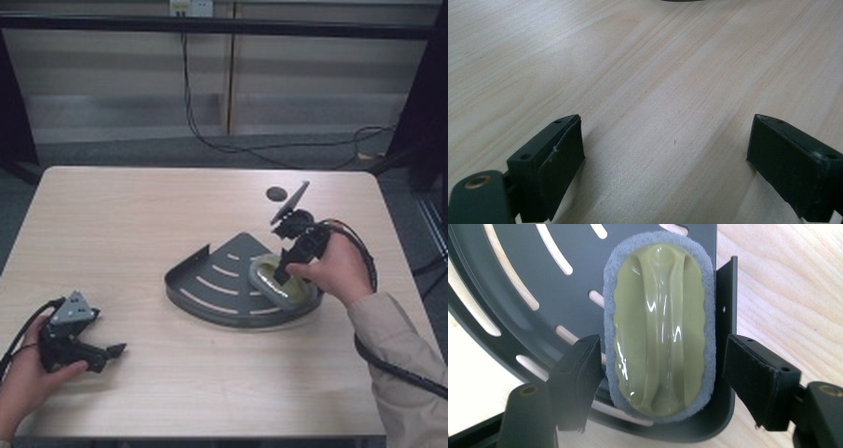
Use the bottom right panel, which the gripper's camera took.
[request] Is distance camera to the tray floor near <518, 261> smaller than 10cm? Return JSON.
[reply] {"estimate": false}
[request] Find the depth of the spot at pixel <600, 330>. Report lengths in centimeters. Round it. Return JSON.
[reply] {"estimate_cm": 17}
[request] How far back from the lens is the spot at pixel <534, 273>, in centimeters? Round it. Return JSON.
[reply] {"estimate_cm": 17}
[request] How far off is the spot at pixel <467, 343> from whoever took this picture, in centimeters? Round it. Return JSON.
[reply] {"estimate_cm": 17}
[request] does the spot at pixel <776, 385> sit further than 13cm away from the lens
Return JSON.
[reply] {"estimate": false}
